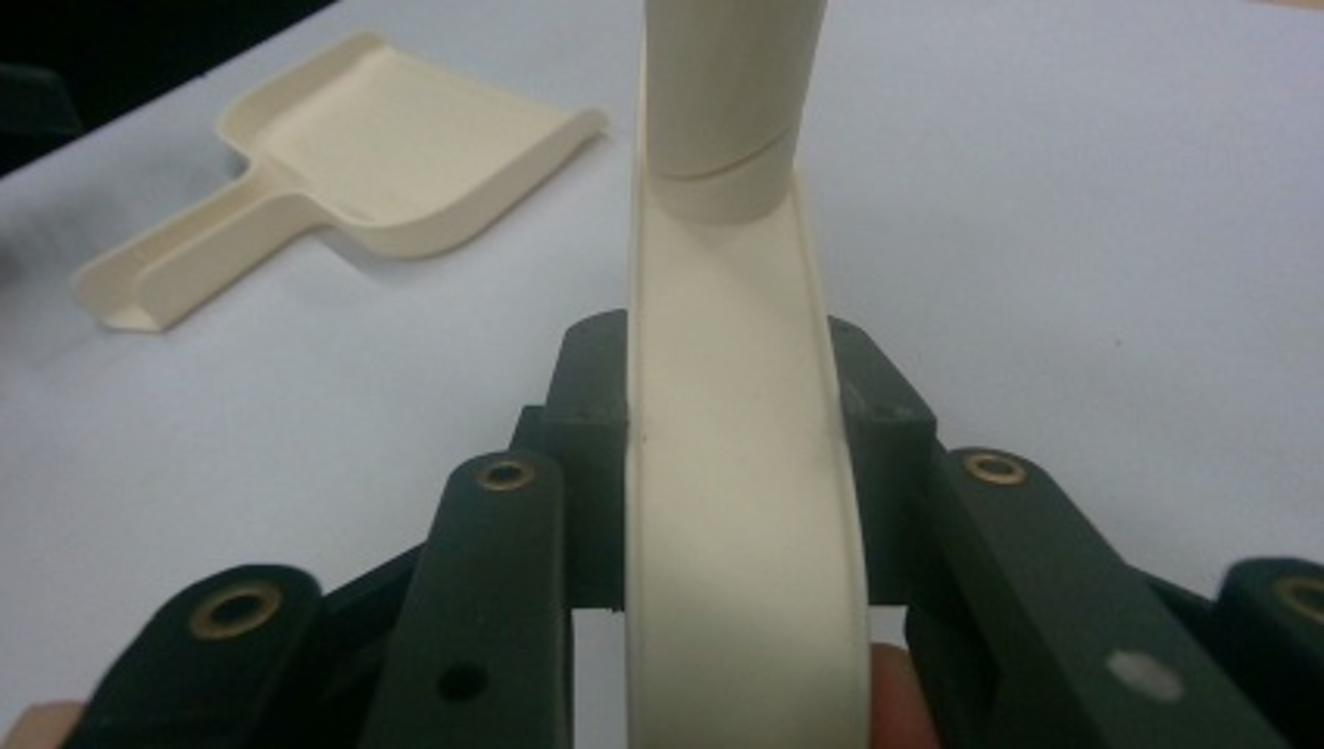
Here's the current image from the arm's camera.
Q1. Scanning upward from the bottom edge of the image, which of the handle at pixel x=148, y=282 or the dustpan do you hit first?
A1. The handle.

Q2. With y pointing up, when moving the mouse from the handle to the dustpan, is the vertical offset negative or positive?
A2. Positive.

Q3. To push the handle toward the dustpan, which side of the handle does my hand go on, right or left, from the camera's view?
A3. Left.

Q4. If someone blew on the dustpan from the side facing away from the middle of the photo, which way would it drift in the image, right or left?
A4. Right.

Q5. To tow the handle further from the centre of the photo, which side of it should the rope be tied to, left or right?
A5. Left.

